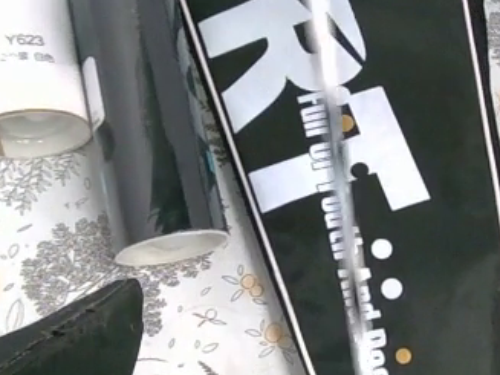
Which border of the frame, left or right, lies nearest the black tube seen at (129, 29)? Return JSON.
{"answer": "left"}
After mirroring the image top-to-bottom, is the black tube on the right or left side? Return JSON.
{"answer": "left"}
